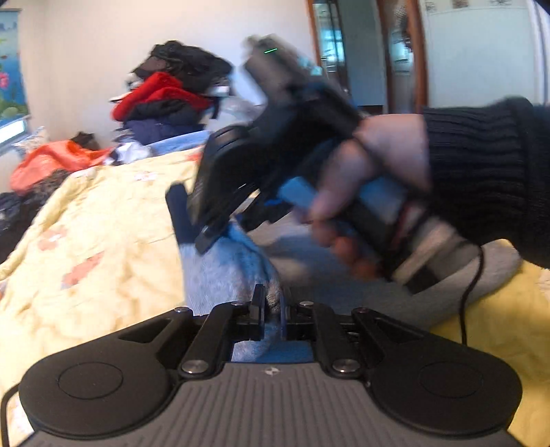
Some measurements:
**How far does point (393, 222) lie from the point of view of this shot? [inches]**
Roughly 5.0 in from the viewpoint.

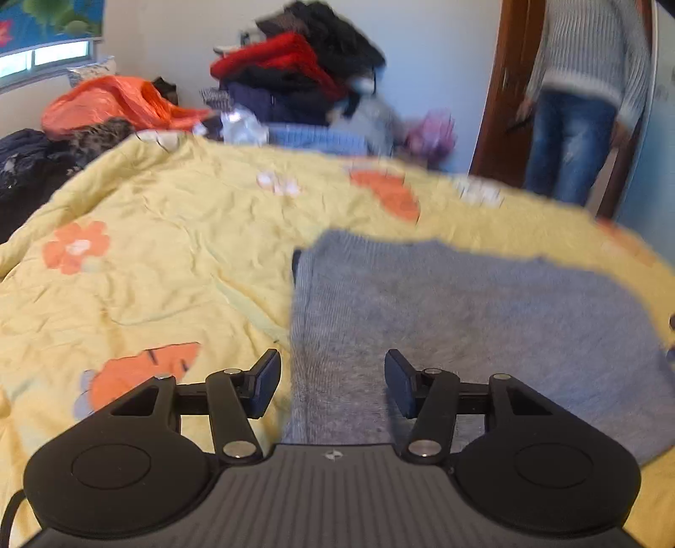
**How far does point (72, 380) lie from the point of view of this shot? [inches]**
Roughly 5.9 in from the viewpoint.

